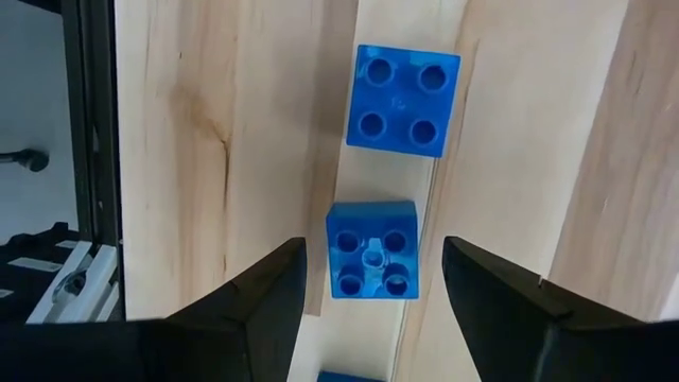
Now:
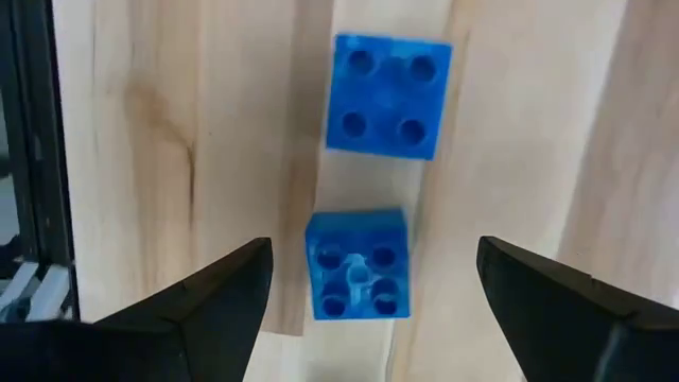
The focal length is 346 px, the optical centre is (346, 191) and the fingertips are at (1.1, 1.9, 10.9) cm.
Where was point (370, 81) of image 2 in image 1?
[388, 86]
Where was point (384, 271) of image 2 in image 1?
[395, 255]
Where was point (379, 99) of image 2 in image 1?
[395, 102]
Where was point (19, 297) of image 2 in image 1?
[76, 270]
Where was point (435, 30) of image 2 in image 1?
[447, 39]
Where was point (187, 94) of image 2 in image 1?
[225, 97]
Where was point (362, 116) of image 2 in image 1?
[379, 117]
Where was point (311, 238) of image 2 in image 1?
[331, 224]
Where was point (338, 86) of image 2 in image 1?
[359, 90]
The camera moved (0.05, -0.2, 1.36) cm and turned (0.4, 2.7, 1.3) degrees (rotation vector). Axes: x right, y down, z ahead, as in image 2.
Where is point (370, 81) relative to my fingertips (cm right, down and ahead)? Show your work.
Match in image 1: (388, 86)
Lens distortion: small
Corrected for the turn = (388, 86) rotated by (-0.4, -2.7, -1.3) degrees = (369, 88)
Disparity in y = 88 − 81 = 7 px, too small to triangulate
Estimated depth ≈ 9.0 cm
Right of the camera = (x − centre x) × depth ÷ focal length = (370 − 346) × 9.0 ÷ 346 = 0.6 cm
Down from the camera = (y − centre y) × depth ÷ focal length = (81 − 191) × 9.0 ÷ 346 = -2.9 cm
Offset = (right, down, depth) − fingertips = (0.6, -2.9, 9.0) − (1.1, 1.9, 10.9) = (-0.5, -4.8, -1.9) cm
Between the fingers? no
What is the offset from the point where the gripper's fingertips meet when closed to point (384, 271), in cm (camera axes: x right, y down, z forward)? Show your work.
Match in image 1: (395, 255)
Lens distortion: small
Corrected for the turn = (395, 255) rotated by (-0.4, -2.7, -1.3) degrees = (380, 256)
Disparity in y = 256 − 271 = -15 px
Pixels from centre = 256 − 191 = 65 px
Depth = (focal length × move down − pixels from centre × move ahead) ÷ disparity = (346 × (-0.2) − 65 × 1.36) ÷ (-15) = (-69.2 − 88.4) ÷ (-15) = -157.6 ÷ (-15) = 10.5 cm
Right of the camera = (x − centre x) × depth ÷ focal length = (384 − 346) × 10.5 ÷ 346 = 1.2 cm
Down from the camera = (y − centre y) × depth ÷ focal length = (271 − 191) × 10.5 ÷ 346 = 2.4 cm
Offset = (right, down, depth) − fingertips = (1.2, 2.4, 10.5) − (1.1, 1.9, 10.9) = (0.1, 0.5, -0.4) cm
Between the fingers? yes
